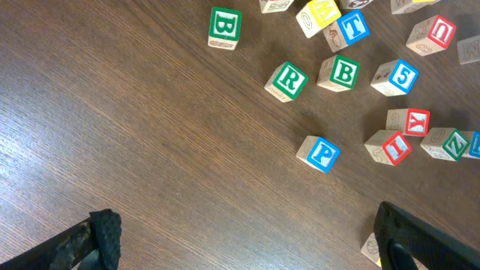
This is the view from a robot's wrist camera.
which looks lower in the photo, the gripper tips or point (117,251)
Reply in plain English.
Point (117,251) is lower in the photo.
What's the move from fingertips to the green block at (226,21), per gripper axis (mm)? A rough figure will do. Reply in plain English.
Should be 14 mm to the left, 68 mm up and 196 mm forward.
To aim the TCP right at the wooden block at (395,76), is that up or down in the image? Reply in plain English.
Nudge it up.
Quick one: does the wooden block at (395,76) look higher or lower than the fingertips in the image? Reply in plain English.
The wooden block at (395,76) is higher in the image.
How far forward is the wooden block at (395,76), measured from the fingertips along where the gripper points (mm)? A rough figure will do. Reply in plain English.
Approximately 205 mm.
